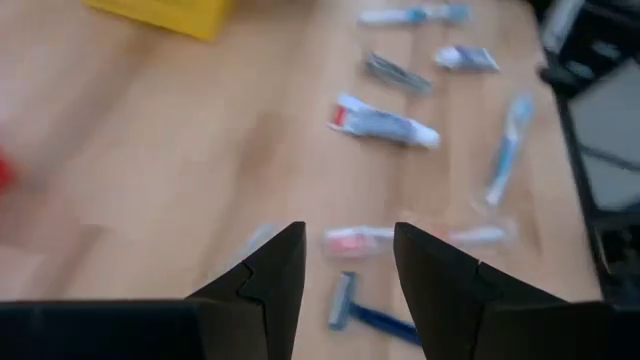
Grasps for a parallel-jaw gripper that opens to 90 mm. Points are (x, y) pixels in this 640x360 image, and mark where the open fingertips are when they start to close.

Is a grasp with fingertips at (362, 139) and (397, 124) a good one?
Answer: No

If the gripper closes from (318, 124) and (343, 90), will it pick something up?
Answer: No

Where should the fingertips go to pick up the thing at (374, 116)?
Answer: [[372, 101], [381, 156]]

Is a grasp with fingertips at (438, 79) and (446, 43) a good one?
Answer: Yes

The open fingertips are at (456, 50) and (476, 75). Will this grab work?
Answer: Yes

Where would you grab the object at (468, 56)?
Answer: [[450, 45], [470, 80]]

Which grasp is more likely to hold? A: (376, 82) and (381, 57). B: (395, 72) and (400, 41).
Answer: A

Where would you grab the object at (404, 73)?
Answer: [[388, 92], [393, 58]]

